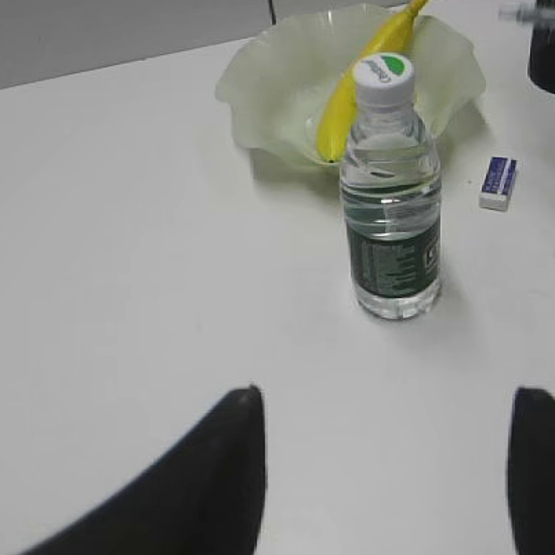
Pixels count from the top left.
<question>Tell me the along-axis distance from the gripper's tips to the white cap near <384, 75>. Report lengths in cm. No need to be exact. Format: JSON</question>
<answer>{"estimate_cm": 24}</answer>
<question>I'm the arm. In my wrist camera, how far is the white cap near <384, 75> above or below where I'm pointing? Report lengths in cm. No need to be exact. Format: JSON Count down as positive.</question>
<answer>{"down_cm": -3}</answer>
